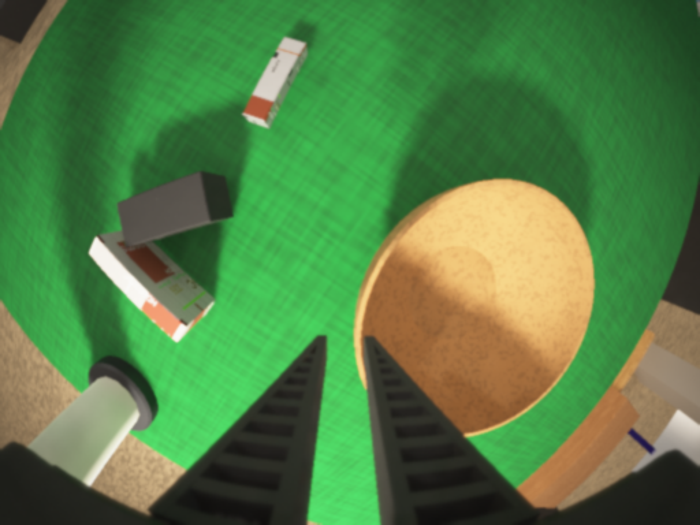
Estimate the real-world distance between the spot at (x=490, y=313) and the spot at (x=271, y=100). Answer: About 24.4 centimeters.
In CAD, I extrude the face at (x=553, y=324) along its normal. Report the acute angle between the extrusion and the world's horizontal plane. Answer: About 21 deg.
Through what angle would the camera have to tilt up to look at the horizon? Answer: About 78 deg.
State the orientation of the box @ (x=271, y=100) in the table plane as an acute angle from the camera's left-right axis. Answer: About 66 deg.
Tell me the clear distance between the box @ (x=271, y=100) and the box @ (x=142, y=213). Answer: About 4.5 centimeters.
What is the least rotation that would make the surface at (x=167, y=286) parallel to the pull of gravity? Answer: About 0 deg.
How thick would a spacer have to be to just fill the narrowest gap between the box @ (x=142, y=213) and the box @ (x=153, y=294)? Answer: About 0.5 centimeters.
